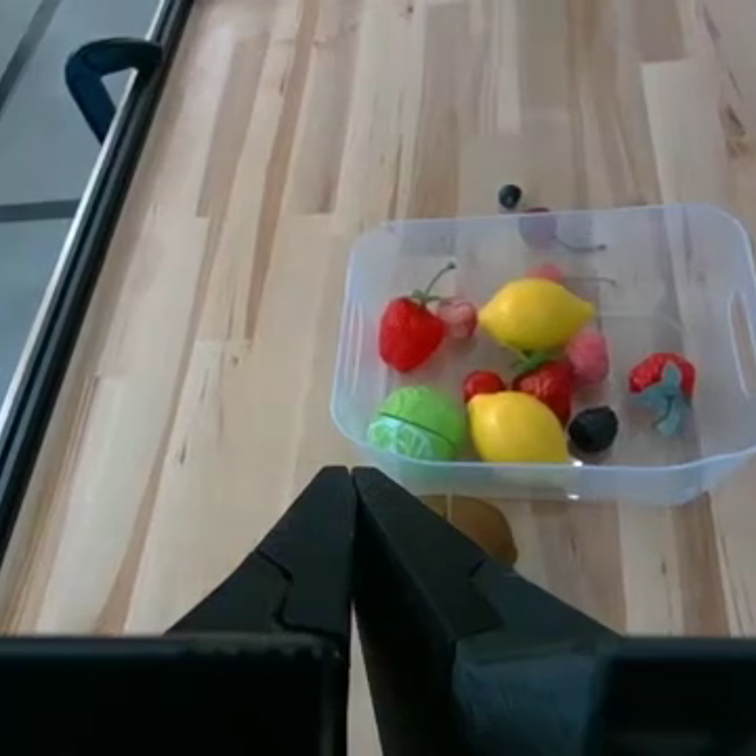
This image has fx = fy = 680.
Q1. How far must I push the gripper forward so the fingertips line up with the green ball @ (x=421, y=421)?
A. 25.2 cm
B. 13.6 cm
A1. A

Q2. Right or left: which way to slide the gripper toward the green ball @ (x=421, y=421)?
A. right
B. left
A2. A

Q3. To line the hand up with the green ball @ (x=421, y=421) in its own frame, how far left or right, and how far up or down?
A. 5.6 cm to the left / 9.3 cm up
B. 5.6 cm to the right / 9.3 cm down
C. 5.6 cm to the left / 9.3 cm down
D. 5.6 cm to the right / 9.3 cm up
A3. B

